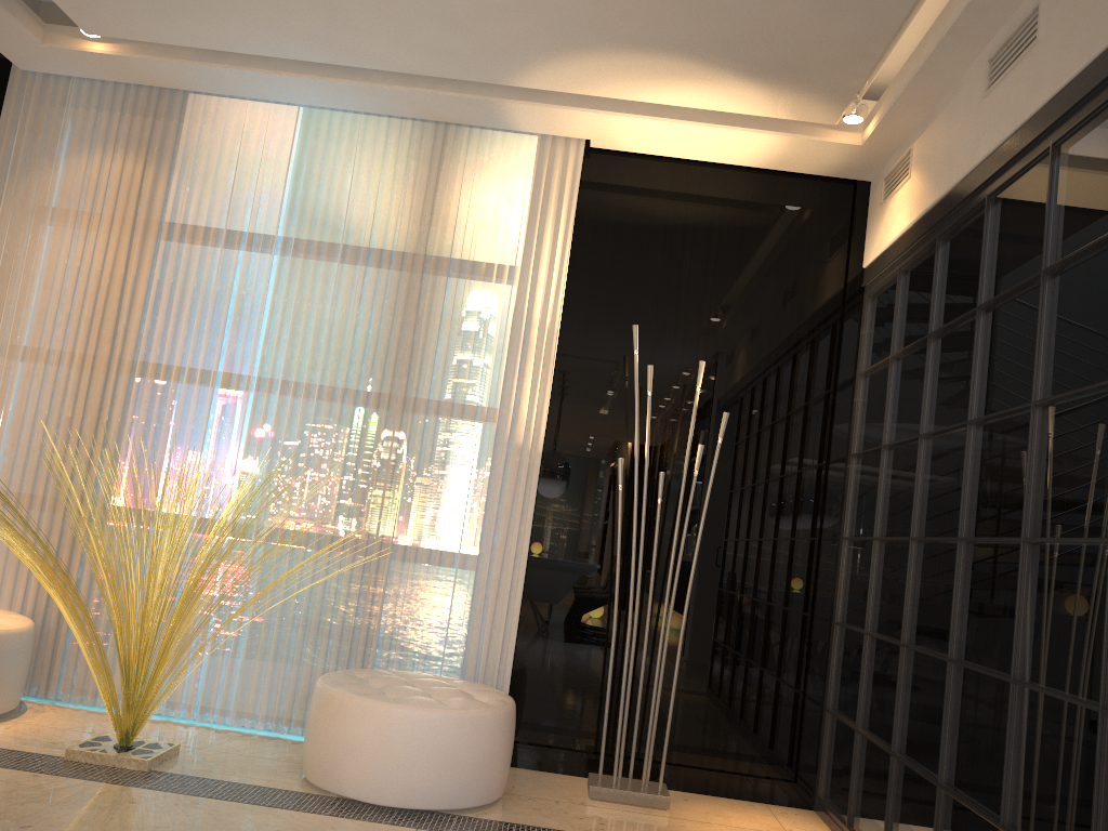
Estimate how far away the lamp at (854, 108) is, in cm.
370.3
